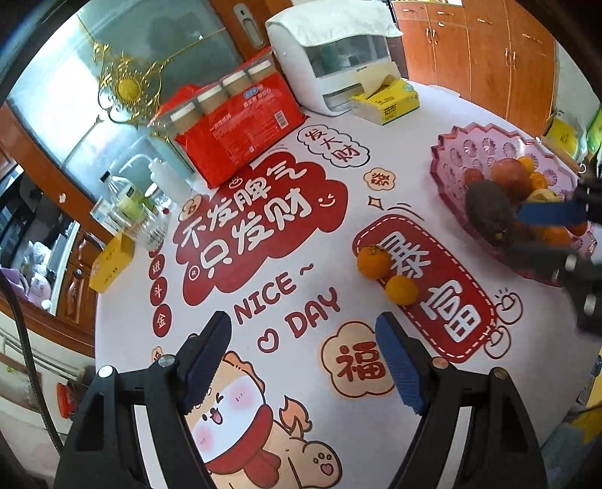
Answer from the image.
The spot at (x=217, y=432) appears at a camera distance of 0.220 metres.
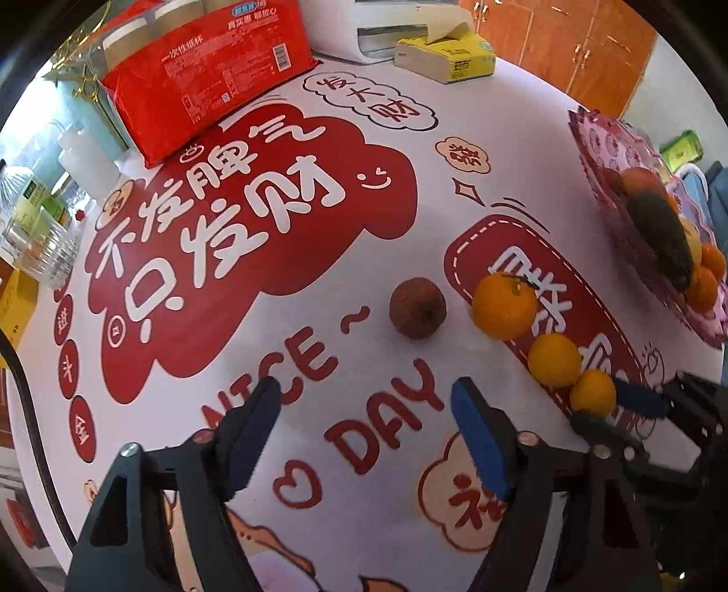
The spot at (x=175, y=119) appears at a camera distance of 0.210 metres.
